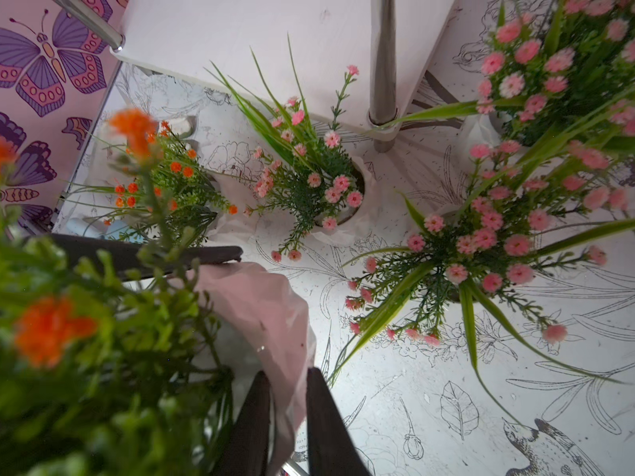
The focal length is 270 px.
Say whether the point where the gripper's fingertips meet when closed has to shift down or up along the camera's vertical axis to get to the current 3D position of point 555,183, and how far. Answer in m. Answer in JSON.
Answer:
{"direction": "up", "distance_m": 0.077}

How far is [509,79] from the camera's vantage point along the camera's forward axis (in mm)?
162

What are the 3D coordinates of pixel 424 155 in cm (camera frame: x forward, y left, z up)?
(33.1, -12.3, 9.1)

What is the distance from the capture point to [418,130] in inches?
13.23

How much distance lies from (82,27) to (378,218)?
0.689 metres

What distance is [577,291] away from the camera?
0.282 m

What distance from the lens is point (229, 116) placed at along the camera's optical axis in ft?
1.358

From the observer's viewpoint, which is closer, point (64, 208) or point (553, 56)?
point (553, 56)

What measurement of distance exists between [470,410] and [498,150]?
9.50 inches

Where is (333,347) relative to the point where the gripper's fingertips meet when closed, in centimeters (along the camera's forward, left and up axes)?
(23.6, -2.8, -7.4)

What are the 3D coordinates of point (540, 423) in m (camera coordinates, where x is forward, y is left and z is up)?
(0.277, -0.204, -0.160)

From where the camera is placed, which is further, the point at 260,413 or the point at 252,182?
the point at 252,182

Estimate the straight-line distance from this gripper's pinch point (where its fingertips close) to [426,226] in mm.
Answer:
119

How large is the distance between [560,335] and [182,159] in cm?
27.6

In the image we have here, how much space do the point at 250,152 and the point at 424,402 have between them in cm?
36.7

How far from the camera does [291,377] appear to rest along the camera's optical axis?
0.303 feet

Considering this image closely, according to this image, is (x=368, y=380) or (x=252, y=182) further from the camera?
(x=252, y=182)

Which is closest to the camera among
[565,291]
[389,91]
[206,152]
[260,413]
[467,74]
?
[260,413]

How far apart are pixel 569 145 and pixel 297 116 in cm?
15.2

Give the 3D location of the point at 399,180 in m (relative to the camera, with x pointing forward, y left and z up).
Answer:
(0.334, -0.096, 0.065)

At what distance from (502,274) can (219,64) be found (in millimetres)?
389

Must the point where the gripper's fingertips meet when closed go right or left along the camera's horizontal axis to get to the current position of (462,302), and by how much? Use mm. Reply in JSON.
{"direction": "right", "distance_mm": 108}

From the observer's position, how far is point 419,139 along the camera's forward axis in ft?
1.097

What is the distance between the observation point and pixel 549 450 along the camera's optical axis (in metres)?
0.273

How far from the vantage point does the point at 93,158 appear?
47.9 centimetres

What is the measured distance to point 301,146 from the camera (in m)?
0.199

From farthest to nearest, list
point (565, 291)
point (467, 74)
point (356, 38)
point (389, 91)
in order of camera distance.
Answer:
point (467, 74) > point (356, 38) > point (565, 291) > point (389, 91)
